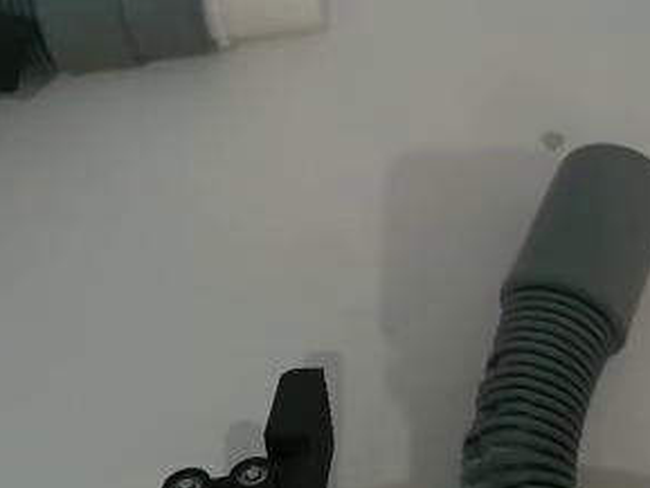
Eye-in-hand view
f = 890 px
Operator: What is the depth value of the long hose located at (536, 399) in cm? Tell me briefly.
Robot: It's roughly 15 cm from the lens.
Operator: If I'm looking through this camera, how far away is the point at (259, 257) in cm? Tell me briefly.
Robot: That's 19 cm.
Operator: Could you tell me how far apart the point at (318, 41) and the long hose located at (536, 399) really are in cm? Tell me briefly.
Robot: About 10 cm.
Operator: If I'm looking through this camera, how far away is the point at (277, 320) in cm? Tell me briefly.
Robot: 18 cm or so.
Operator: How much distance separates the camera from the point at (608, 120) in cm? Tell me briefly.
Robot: About 19 cm.
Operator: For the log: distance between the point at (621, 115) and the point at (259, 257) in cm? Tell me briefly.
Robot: The distance is about 9 cm.
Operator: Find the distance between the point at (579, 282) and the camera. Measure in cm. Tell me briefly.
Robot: Roughly 15 cm from the viewpoint.
